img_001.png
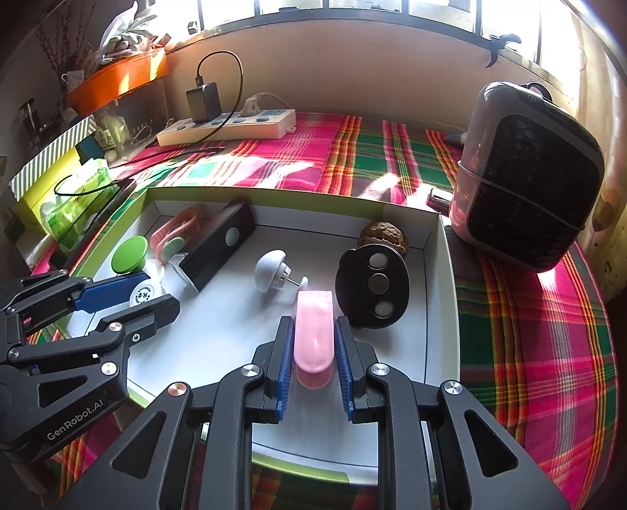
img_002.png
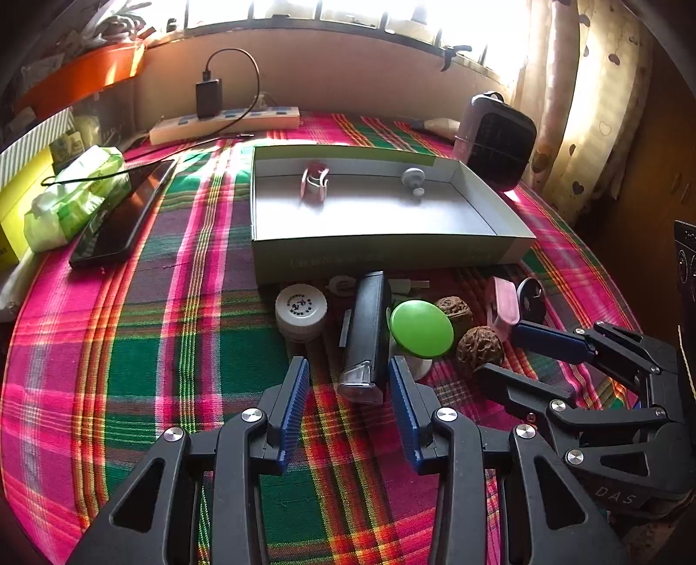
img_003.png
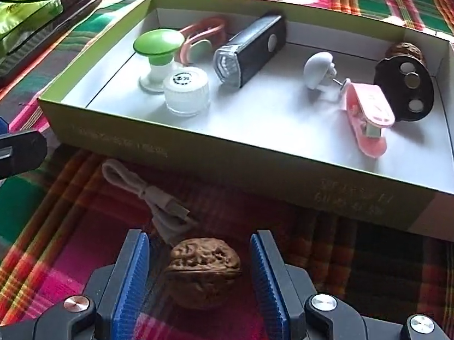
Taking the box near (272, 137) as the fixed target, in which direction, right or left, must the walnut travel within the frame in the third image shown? right
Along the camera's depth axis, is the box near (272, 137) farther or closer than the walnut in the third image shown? farther
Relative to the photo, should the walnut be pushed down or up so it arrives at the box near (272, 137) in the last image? up
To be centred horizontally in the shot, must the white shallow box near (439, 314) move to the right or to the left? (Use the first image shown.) left
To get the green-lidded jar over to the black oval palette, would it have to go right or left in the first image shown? right
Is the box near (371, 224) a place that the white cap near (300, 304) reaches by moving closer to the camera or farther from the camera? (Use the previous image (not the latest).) farther
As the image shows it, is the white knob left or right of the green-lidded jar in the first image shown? right
